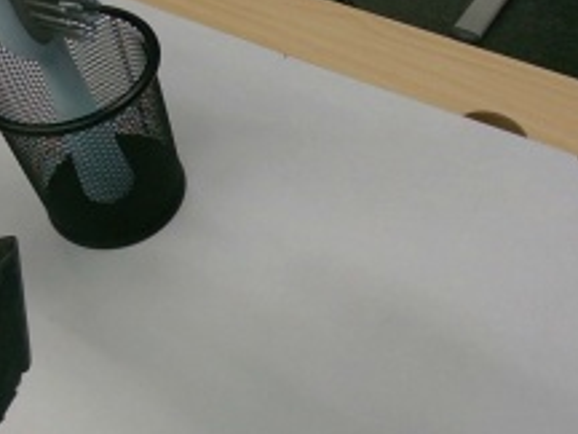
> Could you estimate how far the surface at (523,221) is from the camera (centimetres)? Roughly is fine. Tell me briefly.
The surface at (523,221) sits 33 centimetres from the camera.
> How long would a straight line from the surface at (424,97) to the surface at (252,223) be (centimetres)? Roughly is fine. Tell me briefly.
The Euclidean distance from the surface at (424,97) to the surface at (252,223) measures 17 centimetres.
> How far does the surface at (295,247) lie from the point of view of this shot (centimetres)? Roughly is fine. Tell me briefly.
Relative to the camera, the surface at (295,247) sits at a depth of 32 centimetres.
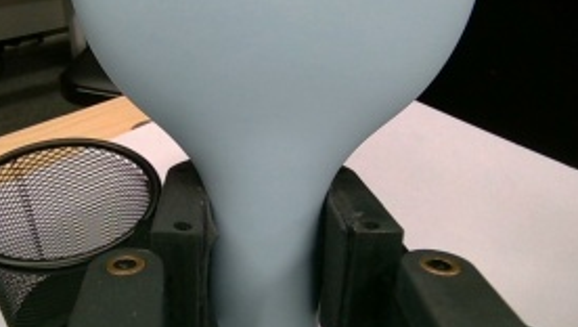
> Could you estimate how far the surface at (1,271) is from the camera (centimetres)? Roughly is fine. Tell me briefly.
The surface at (1,271) sits 16 centimetres from the camera.
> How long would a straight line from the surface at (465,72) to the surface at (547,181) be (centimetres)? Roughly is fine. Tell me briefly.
The Euclidean distance from the surface at (465,72) to the surface at (547,181) measures 50 centimetres.
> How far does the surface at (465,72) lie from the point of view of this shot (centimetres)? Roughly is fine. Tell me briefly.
Relative to the camera, the surface at (465,72) sits at a depth of 90 centimetres.
